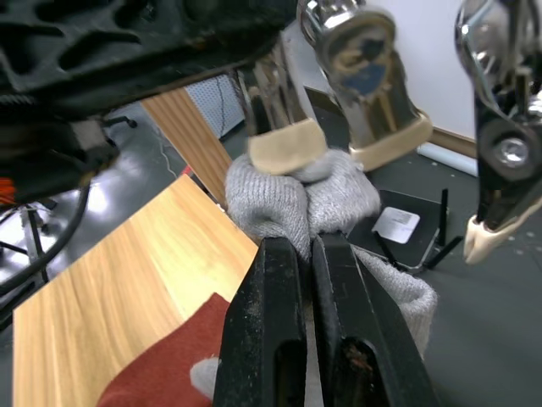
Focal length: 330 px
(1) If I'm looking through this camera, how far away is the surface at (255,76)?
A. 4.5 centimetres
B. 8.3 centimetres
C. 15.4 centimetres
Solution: B
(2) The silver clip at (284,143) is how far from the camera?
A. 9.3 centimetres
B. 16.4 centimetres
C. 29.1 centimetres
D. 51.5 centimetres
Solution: A
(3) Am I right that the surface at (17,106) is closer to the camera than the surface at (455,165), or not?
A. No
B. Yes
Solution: B
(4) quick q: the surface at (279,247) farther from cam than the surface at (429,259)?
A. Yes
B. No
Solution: B
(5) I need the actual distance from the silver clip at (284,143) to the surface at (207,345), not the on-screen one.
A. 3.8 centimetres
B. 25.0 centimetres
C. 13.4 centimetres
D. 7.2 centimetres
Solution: B
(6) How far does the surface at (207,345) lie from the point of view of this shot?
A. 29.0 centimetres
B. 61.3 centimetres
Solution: A
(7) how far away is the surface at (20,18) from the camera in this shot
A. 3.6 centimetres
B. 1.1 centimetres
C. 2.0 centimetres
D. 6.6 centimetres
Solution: D
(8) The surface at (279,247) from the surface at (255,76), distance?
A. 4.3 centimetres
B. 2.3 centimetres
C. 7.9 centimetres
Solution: A
